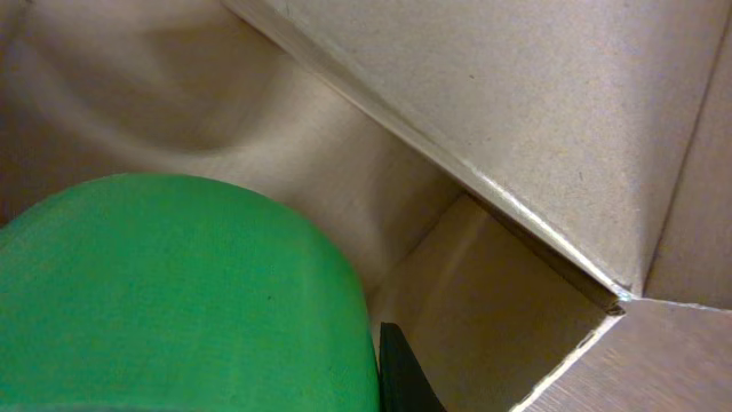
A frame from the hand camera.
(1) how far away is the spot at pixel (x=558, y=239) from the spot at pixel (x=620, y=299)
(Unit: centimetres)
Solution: ~2.3 cm.
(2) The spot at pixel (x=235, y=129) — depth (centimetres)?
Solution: ~16.0 cm.
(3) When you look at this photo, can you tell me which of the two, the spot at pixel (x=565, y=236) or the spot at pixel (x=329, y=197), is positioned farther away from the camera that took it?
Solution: The spot at pixel (x=329, y=197).
